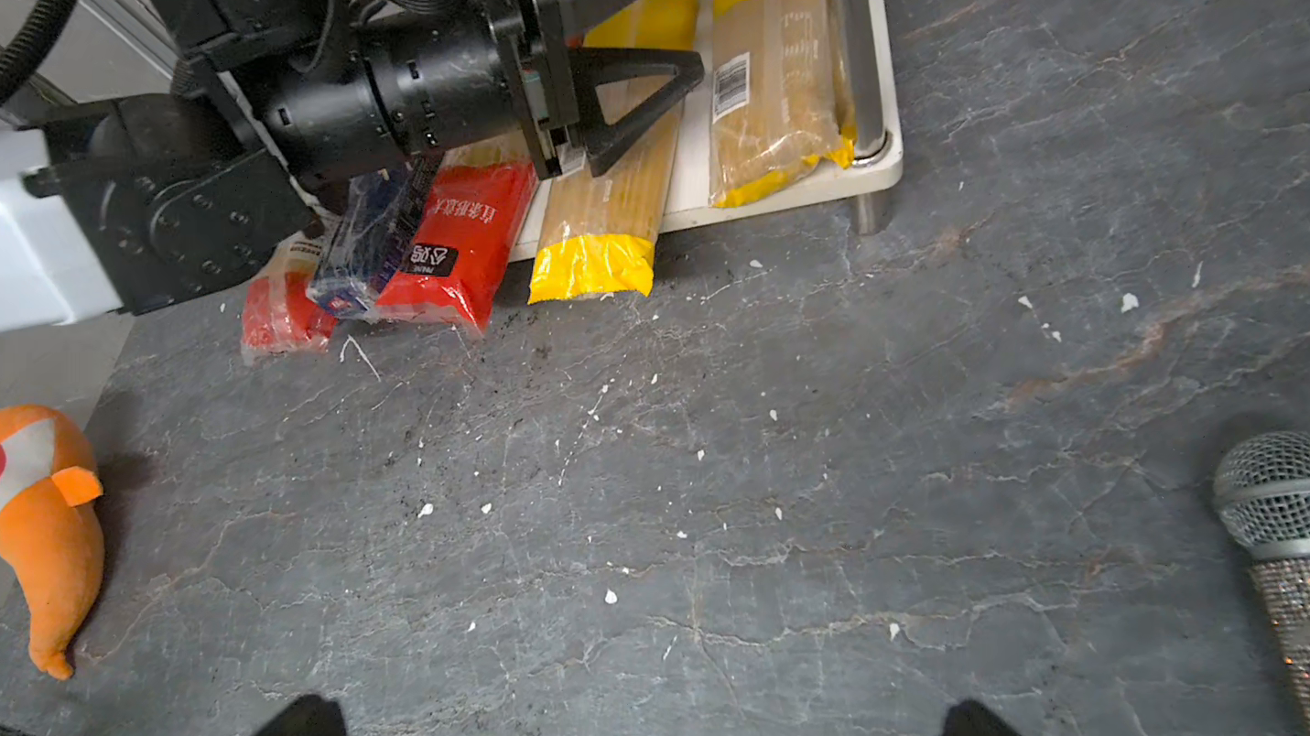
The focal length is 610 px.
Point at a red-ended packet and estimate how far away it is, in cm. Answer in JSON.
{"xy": [443, 285], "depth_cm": 37.7}
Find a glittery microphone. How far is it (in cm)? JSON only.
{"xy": [1304, 505], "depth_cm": 23.6}
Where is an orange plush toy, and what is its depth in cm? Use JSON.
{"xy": [22, 486], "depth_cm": 51.9}
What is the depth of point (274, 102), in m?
0.254
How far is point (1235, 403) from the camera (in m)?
0.295
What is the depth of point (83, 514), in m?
0.540
